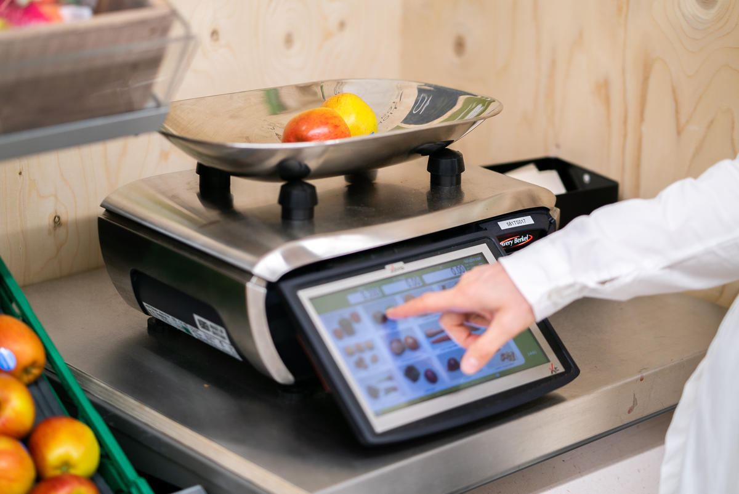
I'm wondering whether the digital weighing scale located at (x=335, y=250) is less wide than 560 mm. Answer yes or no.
yes

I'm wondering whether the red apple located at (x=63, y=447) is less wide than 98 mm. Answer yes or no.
yes

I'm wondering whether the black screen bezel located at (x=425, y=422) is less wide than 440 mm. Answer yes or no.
yes

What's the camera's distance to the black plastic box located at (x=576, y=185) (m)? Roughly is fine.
1.66 m

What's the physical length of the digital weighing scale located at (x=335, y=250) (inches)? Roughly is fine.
19 in

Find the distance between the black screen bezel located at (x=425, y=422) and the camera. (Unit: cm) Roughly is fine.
108 cm

